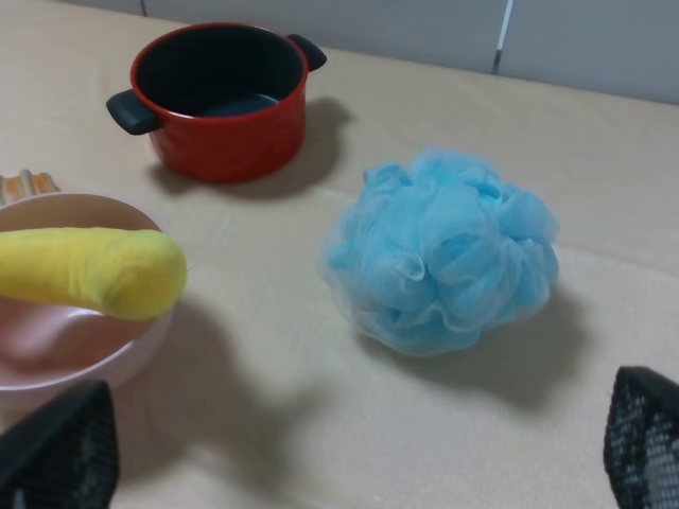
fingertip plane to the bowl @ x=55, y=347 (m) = 0.28
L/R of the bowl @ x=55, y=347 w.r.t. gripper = left
